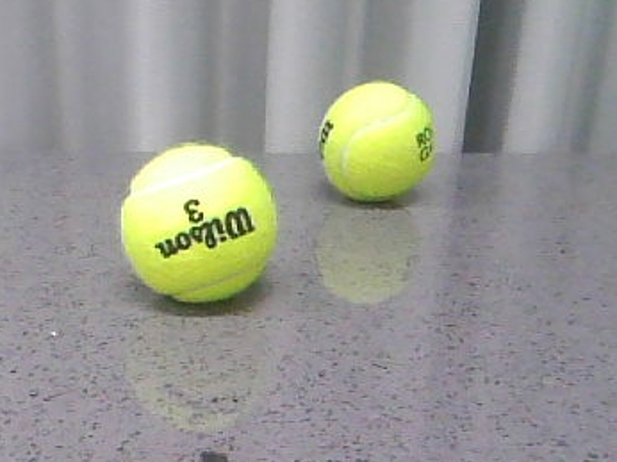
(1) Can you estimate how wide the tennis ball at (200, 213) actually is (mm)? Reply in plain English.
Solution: 65 mm, roughly.
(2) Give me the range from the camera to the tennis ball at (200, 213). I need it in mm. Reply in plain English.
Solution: 358 mm or so.
